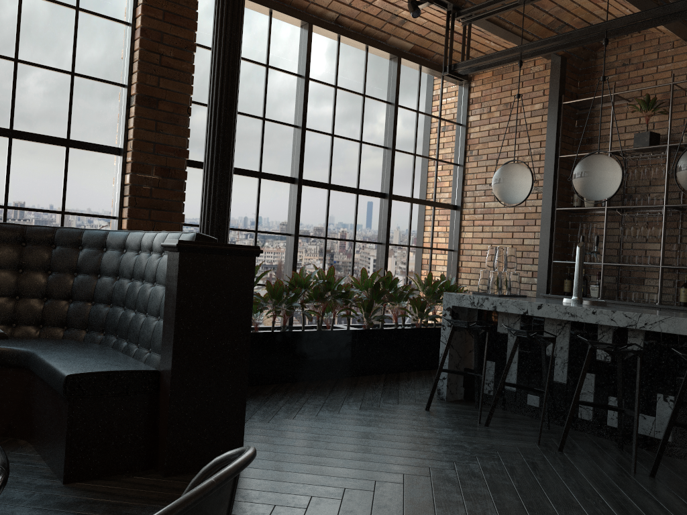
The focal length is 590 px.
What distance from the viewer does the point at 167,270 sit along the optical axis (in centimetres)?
298

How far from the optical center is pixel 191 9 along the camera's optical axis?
4971mm

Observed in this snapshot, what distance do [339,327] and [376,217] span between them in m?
1.44

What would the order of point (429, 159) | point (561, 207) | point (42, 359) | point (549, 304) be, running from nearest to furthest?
point (42, 359)
point (549, 304)
point (561, 207)
point (429, 159)

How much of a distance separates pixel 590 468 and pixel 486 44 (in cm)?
497

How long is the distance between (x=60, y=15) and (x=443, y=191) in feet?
14.7

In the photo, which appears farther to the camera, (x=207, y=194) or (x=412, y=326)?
(x=412, y=326)

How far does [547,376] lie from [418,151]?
12.1 ft

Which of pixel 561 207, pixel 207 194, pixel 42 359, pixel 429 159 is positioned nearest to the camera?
pixel 42 359

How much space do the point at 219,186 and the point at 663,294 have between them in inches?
167

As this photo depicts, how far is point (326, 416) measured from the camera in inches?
166

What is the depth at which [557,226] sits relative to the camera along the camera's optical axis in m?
6.55

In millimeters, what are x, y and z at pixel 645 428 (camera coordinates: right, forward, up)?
(1972, 3882, -1119)

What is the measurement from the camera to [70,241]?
387 centimetres

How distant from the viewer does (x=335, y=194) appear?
6241mm

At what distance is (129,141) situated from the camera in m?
4.75

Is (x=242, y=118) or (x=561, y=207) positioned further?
(x=561, y=207)

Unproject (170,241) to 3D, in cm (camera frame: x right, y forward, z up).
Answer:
(-86, 294, 8)

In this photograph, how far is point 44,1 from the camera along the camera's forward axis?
4.44 meters

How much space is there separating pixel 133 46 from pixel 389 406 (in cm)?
352

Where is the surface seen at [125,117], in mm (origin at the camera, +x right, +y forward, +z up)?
(-1752, 4773, 1122)

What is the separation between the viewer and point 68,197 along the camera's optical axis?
460cm

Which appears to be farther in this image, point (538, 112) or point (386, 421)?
point (538, 112)
